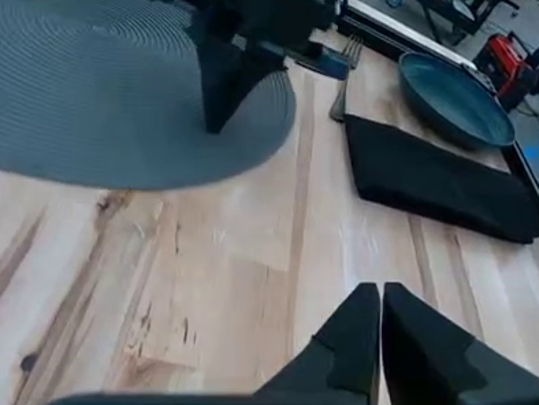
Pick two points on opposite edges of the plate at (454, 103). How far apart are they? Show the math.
True size ≈ 19.0 cm
Edge pixels: (401, 55), (501, 147)
Apparent size = √((501 - 401)² + (147 - 55)²) = 136 px
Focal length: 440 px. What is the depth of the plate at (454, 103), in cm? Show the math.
Distance = focal length · true size / apparent size = 440 · 19.0 / 136 = 61.5 cm
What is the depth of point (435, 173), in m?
0.48
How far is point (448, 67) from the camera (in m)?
0.68
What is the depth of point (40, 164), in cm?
27.5
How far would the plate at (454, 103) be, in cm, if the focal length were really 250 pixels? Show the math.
Distance = focal length · true size / apparent size = 250 · 19.0 / 136 = 34.9 cm
